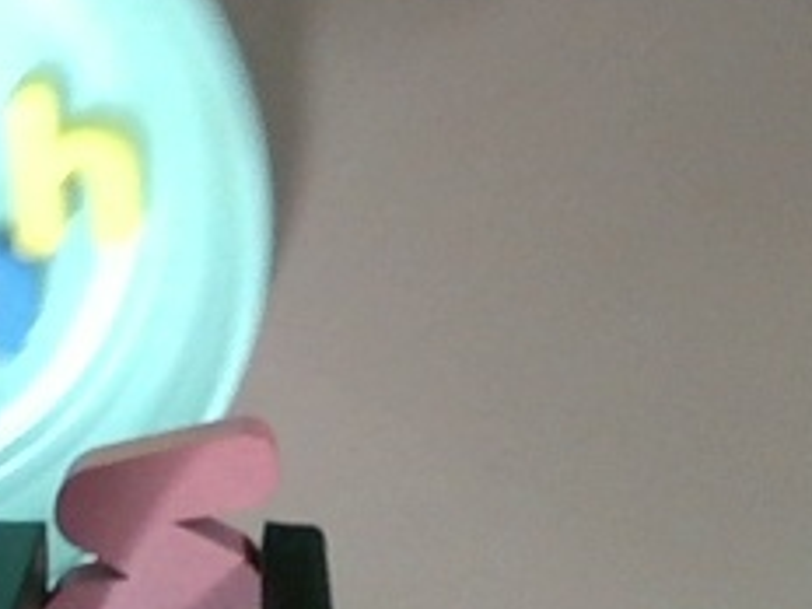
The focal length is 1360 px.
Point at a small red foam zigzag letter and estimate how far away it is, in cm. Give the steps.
Location: (159, 575)
Edges: (91, 558), (261, 581)
Apparent size = √((261 − 91)² + (581 − 558)²) = 172 px
Physical size ≈ 1.9 cm
Depth = focal length × physical size ÷ apparent size = 1360 × 1.9 ÷ 172 = 15.0 cm
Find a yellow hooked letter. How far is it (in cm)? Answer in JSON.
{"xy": [68, 169], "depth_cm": 25.6}
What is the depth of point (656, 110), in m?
0.27
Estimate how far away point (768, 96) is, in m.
0.27
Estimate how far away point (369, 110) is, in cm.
26.7
